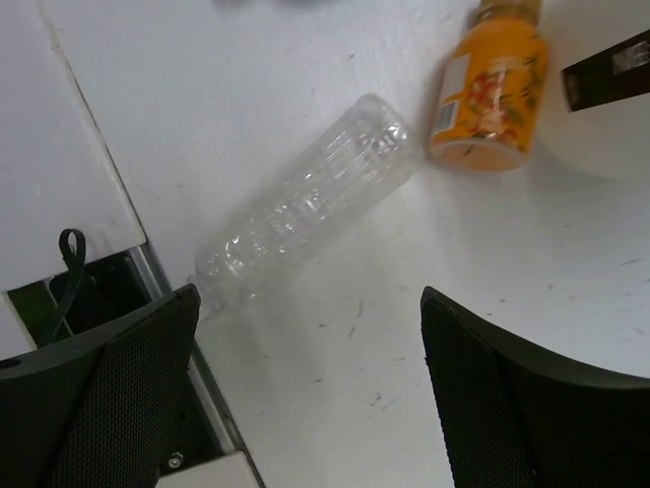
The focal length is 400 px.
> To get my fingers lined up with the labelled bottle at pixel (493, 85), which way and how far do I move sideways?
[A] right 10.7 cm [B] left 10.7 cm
A
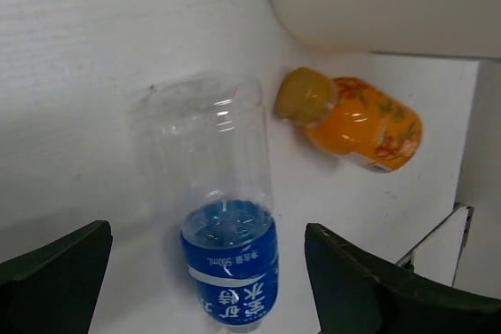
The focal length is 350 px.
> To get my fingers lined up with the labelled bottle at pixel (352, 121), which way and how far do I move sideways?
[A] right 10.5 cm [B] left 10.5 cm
A
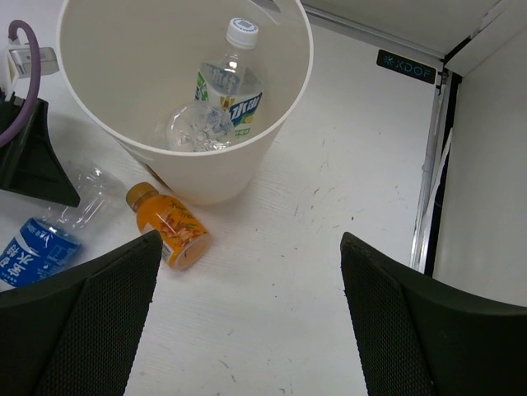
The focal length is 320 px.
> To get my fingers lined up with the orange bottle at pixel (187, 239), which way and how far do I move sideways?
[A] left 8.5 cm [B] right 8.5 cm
A
